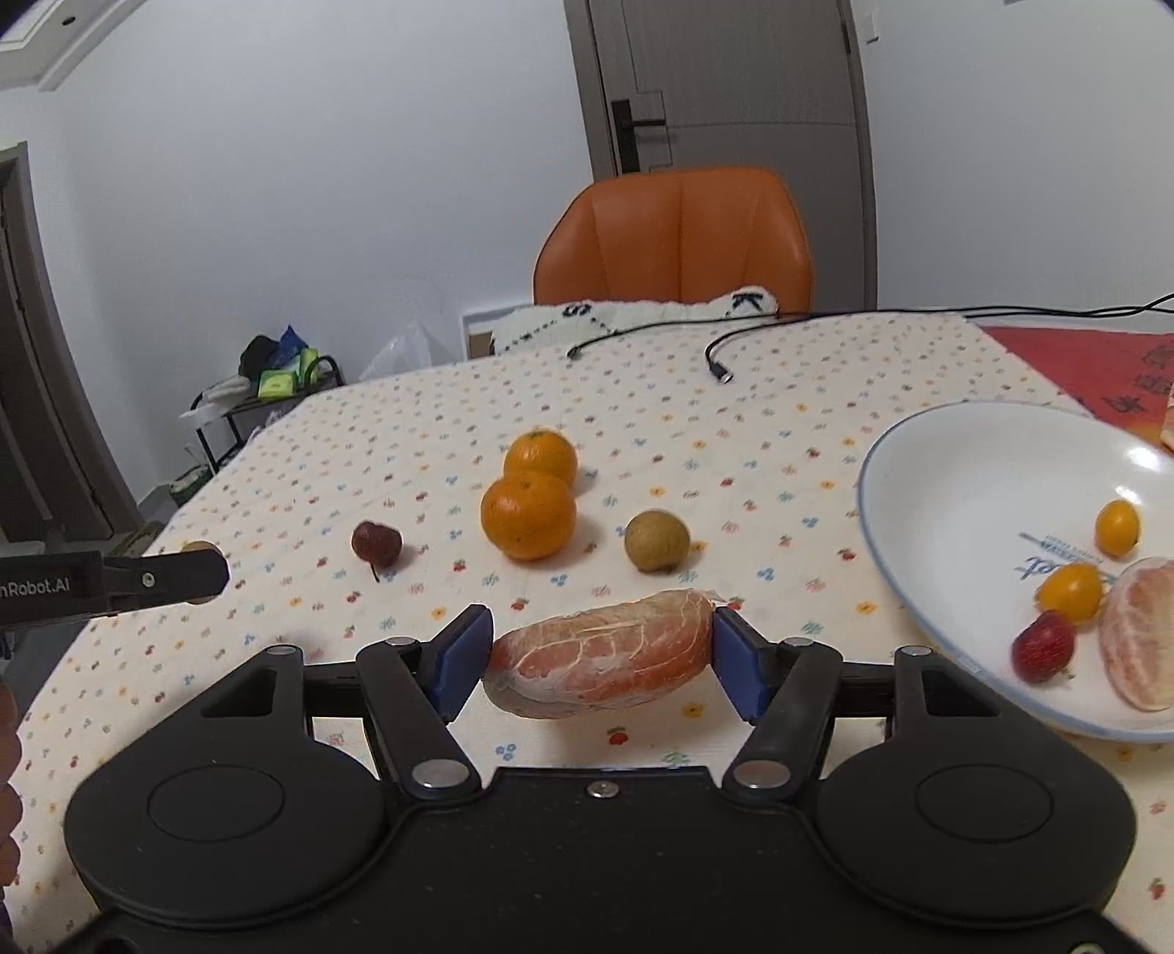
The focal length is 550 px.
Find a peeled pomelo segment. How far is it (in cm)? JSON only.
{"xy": [625, 654], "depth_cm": 12.1}
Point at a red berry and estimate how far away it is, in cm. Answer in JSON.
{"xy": [1041, 650], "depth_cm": 13.1}
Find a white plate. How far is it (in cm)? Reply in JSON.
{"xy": [976, 494], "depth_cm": 22.1}
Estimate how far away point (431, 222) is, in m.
1.560
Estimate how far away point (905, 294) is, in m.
1.415
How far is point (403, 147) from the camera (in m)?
1.419
